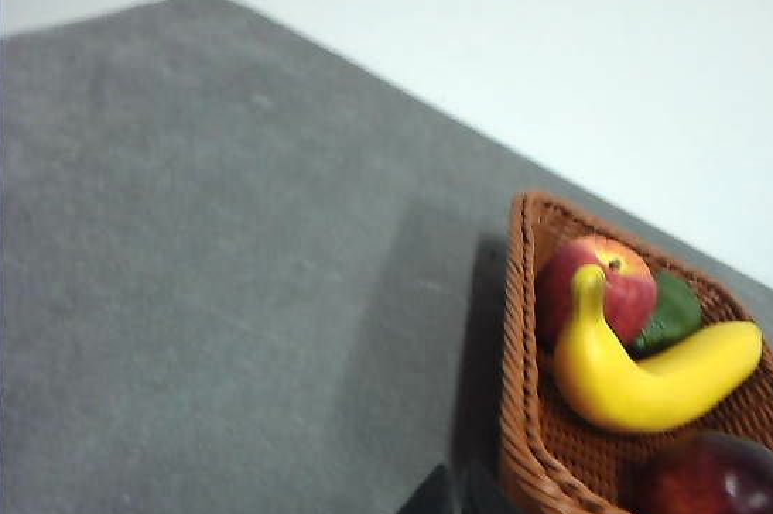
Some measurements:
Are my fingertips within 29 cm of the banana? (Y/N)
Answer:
Y.
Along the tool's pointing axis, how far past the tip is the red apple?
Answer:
Around 25.0 cm to go.
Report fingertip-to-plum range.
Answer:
The plum is 19.4 cm away.
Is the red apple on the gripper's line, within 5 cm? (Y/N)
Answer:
N.
